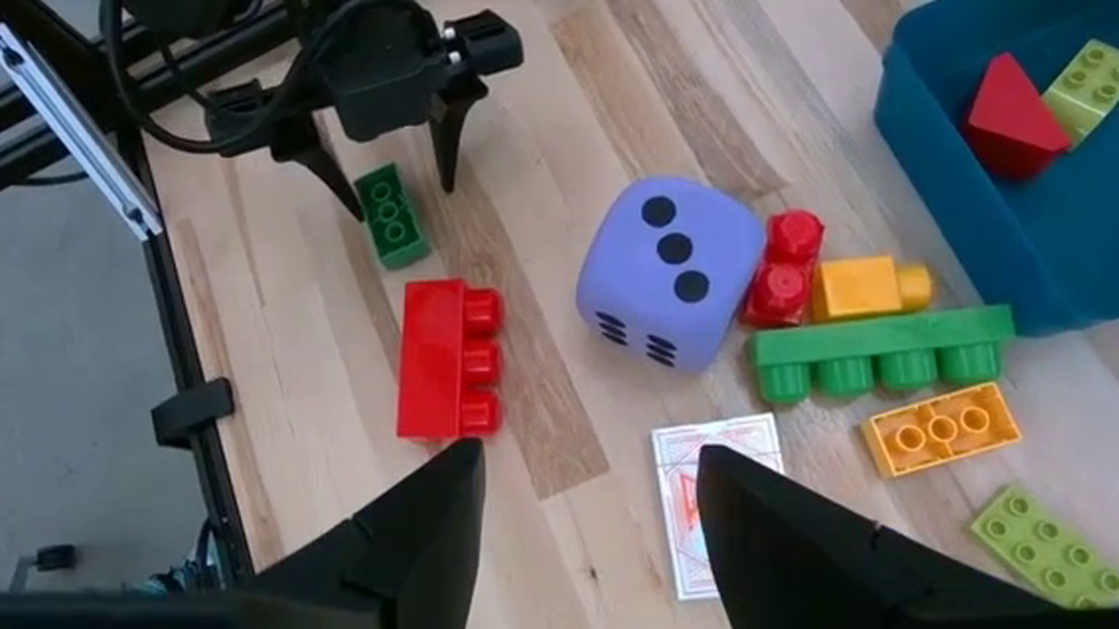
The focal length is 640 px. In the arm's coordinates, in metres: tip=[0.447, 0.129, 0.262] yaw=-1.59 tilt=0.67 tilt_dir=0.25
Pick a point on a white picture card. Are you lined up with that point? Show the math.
White picture card: pixel (681, 509)
Where the gripper would land, going straight down: (650, 518)
Error right in the picture ≈ 0.018 m
Error up in the picture ≈ 0.003 m
Picture right, in the arm's axes = (cos(yaw), sin(yaw)) = (cos(-1.59), sin(-1.59)) = (-0.019, -1.000)
Picture up, in the arm's axes = (-sin(yaw), cos(yaw)) = (1.000, -0.019)
Move = error right * picture right + error up * picture up = 0.018 * (-0.019, -1.000) + 0.003 * (1.000, -0.019) = (0.003, -0.018) m
New position = tip + move = (0.447, 0.129) + (0.003, -0.018) = (0.450, 0.111) m
Distance to move = sqrt(0.003^2 + (-0.018)^2) = 0.018 m
Lined up (within 0.02 m)? 0.018 < 0.02, so yes
